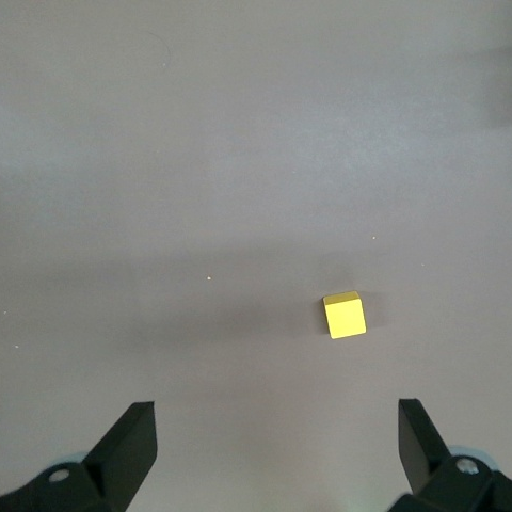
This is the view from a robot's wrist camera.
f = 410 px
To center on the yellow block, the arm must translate right.
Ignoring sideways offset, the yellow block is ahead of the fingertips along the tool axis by 39.6 cm.
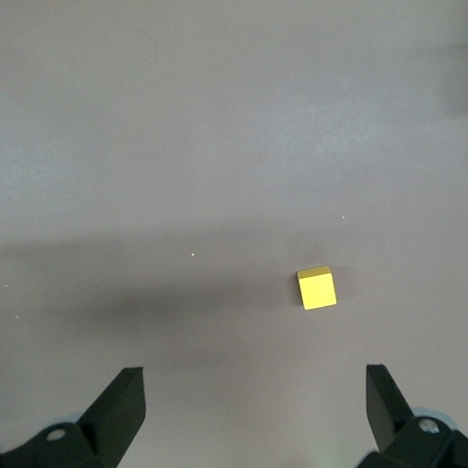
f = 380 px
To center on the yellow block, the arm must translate right.
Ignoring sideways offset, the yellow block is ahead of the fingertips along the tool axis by 39.6 cm.
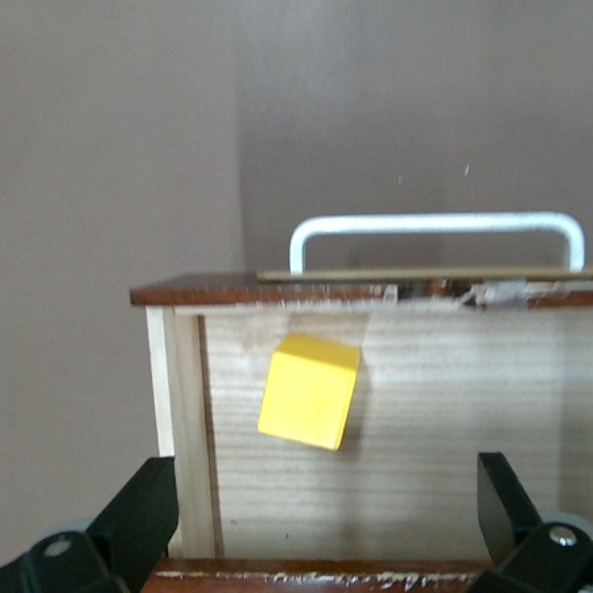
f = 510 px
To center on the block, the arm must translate left.
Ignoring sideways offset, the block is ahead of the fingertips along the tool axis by 12.4 cm.
